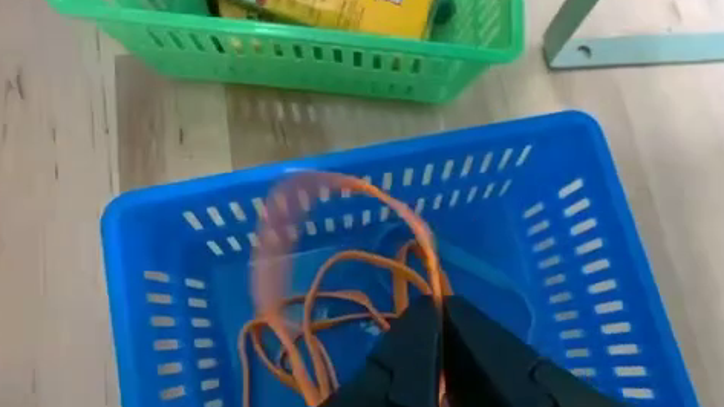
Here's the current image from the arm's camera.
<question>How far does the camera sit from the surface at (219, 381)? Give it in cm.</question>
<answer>approximately 17.3 cm</answer>
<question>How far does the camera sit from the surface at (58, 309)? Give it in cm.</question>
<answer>approximately 19.0 cm</answer>
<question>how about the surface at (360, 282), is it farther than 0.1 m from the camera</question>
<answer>yes</answer>
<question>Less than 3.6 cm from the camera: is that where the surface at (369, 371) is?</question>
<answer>no</answer>
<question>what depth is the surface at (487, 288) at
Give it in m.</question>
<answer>approximately 0.191 m</answer>
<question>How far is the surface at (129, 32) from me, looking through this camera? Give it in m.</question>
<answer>approximately 0.177 m</answer>
